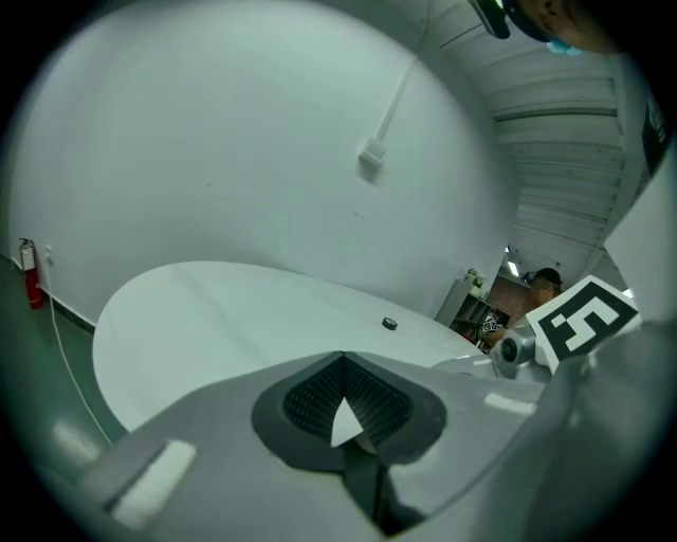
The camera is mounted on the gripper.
<question>depth check: the spot at pixel [262, 167] beyond the spot at pixel [318, 376]? Return a boolean.</question>
<answer>true</answer>
<question>What is the depth value of the spot at pixel [488, 282]? Roughly is fine. Tell me briefly.</question>
<answer>Measured from the camera, the spot at pixel [488, 282] is 135 cm away.</answer>
<question>How far off is the spot at pixel [224, 309] from the spot at pixel [197, 311]? Roughly is fine. Tell me briefly.</question>
<answer>From the spot at pixel [197, 311] to the spot at pixel [224, 309] it is 5 cm.</answer>
<question>how far between the spot at pixel [379, 320] and the spot at pixel [318, 376]
Roughly is fine. Tell me briefly.</question>
<answer>The distance from the spot at pixel [379, 320] to the spot at pixel [318, 376] is 47 cm.</answer>
<question>i need the depth for the spot at pixel [224, 309]
Roughly is fine. Tell me briefly.</question>
<answer>From where the picture was taken, the spot at pixel [224, 309] is about 26 cm away.</answer>
<question>Depth ordering question: the spot at pixel [197, 311] in front of the spot at pixel [379, 320] relative to the camera? Return a boolean.</question>
<answer>true</answer>
<question>Depth to the spot at pixel [435, 346], please. Roughly is fine. Tell me briefly.</question>
<answer>The distance from the camera to the spot at pixel [435, 346] is 46 cm.</answer>
